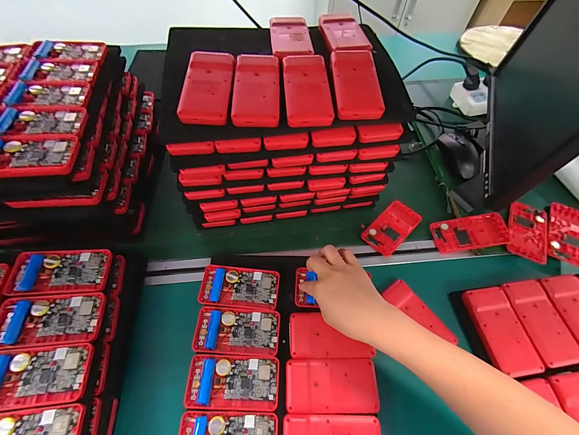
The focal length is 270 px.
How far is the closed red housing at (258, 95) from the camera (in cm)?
37.6
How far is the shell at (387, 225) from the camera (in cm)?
51.2
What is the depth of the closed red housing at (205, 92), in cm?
37.1
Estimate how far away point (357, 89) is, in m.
0.38
